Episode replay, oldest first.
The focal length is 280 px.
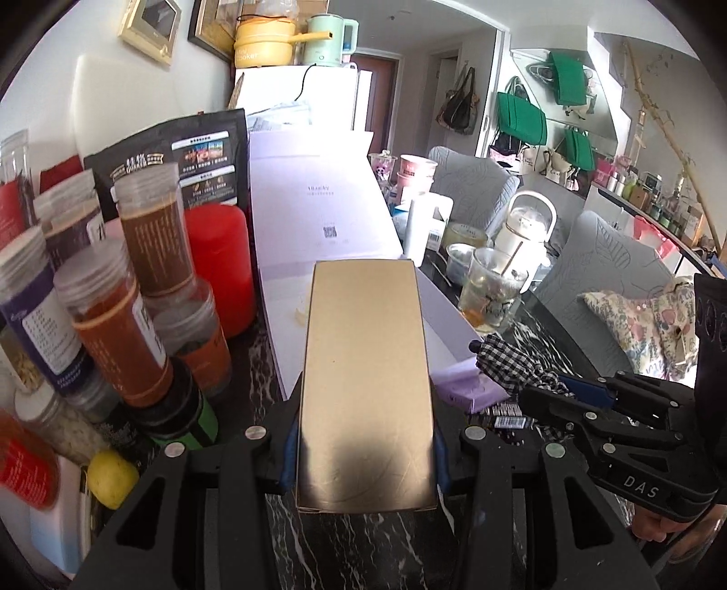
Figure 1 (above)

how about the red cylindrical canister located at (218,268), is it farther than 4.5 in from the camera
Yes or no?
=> Yes
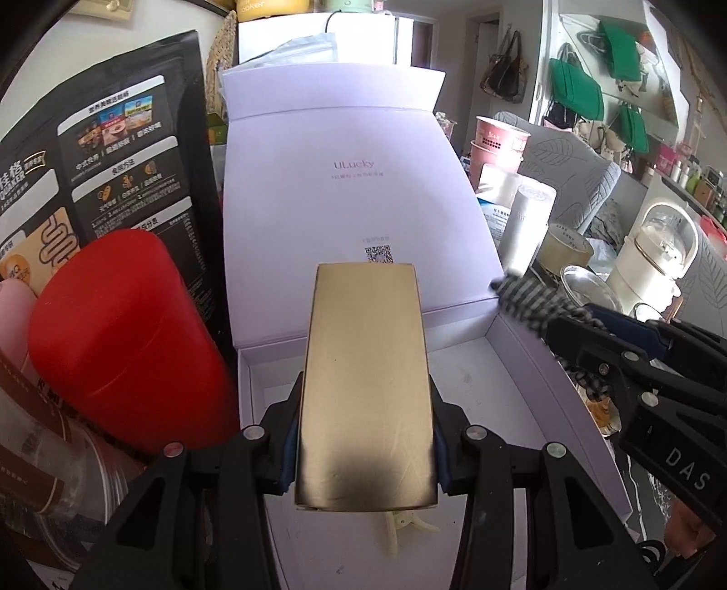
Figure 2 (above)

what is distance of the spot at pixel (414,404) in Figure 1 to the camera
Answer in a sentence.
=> The spot at pixel (414,404) in Figure 1 lies at roughly 3.4 in from the camera.
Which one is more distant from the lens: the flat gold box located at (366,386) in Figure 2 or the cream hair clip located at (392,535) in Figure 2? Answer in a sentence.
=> Checking the flat gold box located at (366,386) in Figure 2 against the cream hair clip located at (392,535) in Figure 2, the farther from the camera turns out to be the cream hair clip.
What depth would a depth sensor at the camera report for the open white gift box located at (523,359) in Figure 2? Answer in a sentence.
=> In camera coordinates, the open white gift box located at (523,359) in Figure 2 has a depth of 8.1 in.
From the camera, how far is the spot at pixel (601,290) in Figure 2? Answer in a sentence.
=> The spot at pixel (601,290) in Figure 2 sits 10.1 in from the camera.
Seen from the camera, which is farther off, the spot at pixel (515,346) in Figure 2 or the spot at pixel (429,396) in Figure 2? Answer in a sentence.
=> Checking the spot at pixel (515,346) in Figure 2 against the spot at pixel (429,396) in Figure 2, the farther from the camera turns out to be the spot at pixel (515,346) in Figure 2.
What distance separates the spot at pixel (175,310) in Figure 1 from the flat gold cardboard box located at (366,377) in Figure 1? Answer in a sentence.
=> The segment joining the spot at pixel (175,310) in Figure 1 and the flat gold cardboard box located at (366,377) in Figure 1 has a length of 7.8 in.
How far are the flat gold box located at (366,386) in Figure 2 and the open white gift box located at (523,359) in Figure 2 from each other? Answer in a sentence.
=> The distance from the flat gold box located at (366,386) in Figure 2 to the open white gift box located at (523,359) in Figure 2 is 7.1 in.
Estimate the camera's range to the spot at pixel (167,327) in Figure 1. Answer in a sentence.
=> The distance from the camera to the spot at pixel (167,327) in Figure 1 comes out to 7.6 in.
